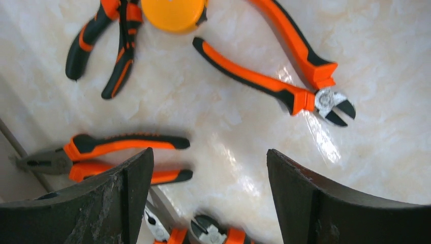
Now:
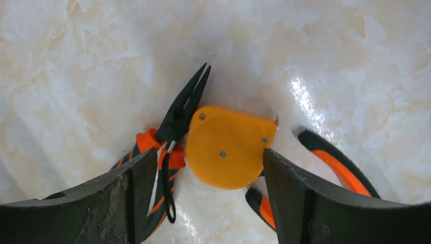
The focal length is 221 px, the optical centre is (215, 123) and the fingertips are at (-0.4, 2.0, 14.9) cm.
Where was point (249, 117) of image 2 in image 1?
out of view
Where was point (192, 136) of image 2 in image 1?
out of view
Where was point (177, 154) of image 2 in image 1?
[133, 6]
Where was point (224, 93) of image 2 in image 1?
out of view
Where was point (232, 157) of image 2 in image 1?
out of view
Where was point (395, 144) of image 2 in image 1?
out of view
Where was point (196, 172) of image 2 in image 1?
[151, 18]
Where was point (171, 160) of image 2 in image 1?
[128, 12]
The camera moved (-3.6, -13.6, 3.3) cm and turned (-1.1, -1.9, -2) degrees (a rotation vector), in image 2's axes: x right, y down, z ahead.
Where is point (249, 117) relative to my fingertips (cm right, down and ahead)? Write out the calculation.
Same point in image 1: out of view, so can't triangulate
Estimated depth ≈ 15.2 cm
Right of the camera = (x - centre x) · depth / focal length = (249 - 215) · 15.2 / 221 = 2.3 cm
Down from the camera = (y - centre y) · depth / focal length = (117 - 123) · 15.2 / 221 = -0.4 cm
From the fingertips = (right, down, depth) - fingertips = (2.3, -0.4, 15.2) - (-0.4, 2.0, 14.9) = (2.7, -2.4, 0.3) cm
Between the fingers? no
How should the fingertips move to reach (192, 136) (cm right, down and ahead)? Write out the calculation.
Same point in image 1: out of view, so can't triangulate
Estimated depth ≈ 15.8 cm
Right of the camera = (x - centre x) · depth / focal length = (192 - 215) · 15.8 / 221 = -1.6 cm
Down from the camera = (y - centre y) · depth / focal length = (136 - 123) · 15.8 / 221 = 0.9 cm
From the fingertips = (right, down, depth) - fingertips = (-1.6, 0.9, 15.8) - (-0.4, 2.0, 14.9) = (-1.2, -1.1, 0.9) cm
Between the fingers? maybe
